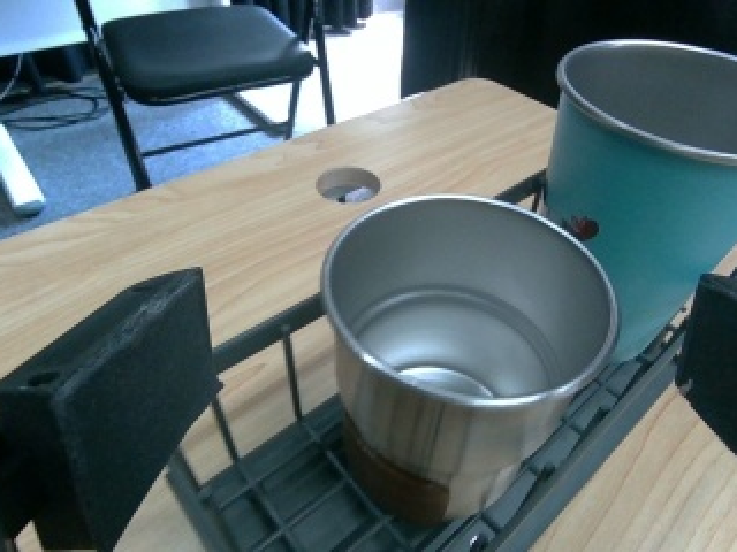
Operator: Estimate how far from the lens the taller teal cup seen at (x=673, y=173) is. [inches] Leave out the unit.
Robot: 5.4
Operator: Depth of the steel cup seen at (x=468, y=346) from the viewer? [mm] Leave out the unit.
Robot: 185
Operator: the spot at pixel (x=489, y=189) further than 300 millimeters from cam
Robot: yes
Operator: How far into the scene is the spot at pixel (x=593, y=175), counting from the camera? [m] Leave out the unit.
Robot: 0.157
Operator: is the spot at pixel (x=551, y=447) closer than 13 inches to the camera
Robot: yes
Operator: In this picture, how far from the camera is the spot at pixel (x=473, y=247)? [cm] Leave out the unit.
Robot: 16.9
